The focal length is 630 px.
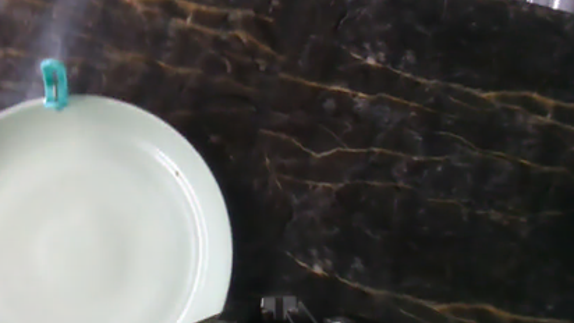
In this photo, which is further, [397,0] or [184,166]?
[397,0]

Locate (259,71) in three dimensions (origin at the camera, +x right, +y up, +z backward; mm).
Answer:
(-19, 62, -432)

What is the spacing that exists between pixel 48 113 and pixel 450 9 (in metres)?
0.280

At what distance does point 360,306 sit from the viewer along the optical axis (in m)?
0.413

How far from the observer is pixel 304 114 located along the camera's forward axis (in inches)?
16.87

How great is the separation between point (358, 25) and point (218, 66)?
103mm

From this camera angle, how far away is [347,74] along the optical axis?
433 mm

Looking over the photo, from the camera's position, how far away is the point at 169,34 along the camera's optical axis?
1.425 ft

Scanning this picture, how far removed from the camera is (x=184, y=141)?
392 mm

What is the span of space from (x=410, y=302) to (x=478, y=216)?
7.3 centimetres

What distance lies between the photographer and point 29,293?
40.5 centimetres

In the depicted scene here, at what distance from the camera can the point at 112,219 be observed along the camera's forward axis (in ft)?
1.355

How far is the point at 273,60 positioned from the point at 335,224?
12.0 centimetres

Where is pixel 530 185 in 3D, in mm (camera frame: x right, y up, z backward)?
(164, -16, -425)

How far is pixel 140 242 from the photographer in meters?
0.411

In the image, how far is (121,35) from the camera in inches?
17.06

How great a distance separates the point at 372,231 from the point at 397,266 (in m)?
0.028

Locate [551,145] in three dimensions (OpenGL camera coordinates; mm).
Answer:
(180, 11, -429)

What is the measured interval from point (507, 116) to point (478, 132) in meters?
0.024

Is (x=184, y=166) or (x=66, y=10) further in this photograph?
(x=66, y=10)
